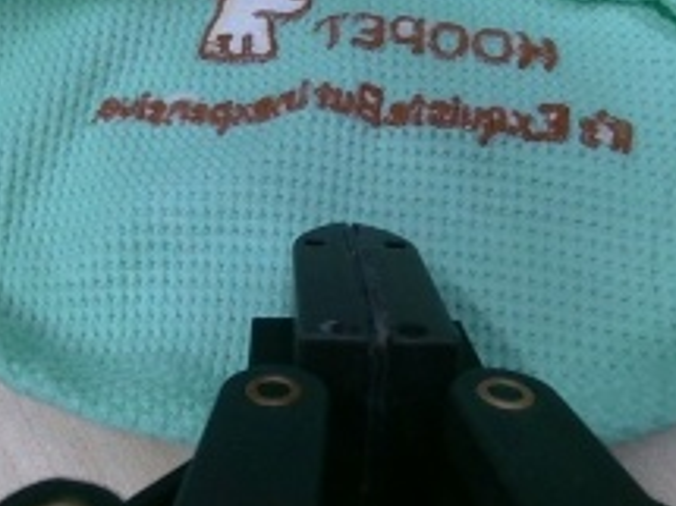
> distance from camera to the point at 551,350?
95 millimetres
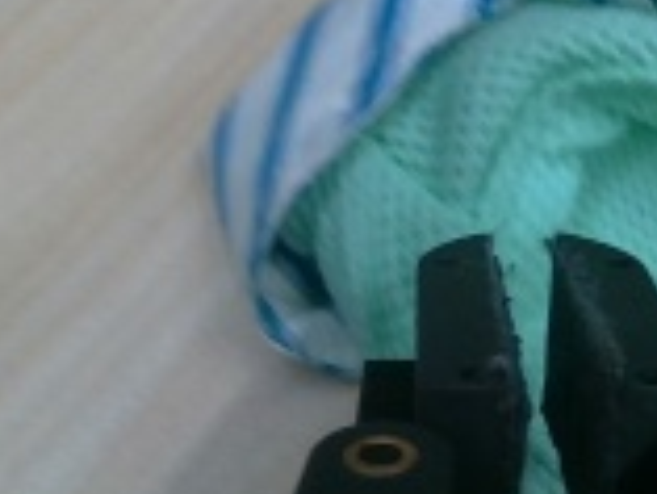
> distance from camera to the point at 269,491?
132 millimetres
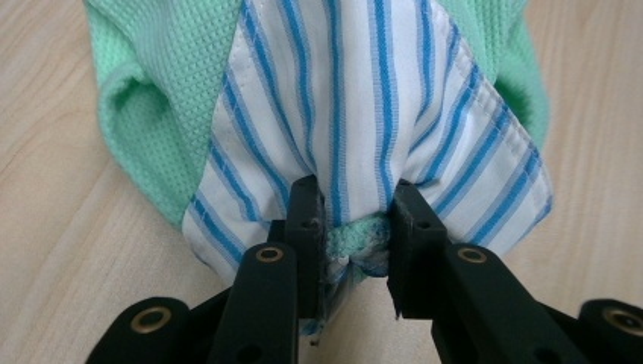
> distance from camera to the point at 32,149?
114 millimetres
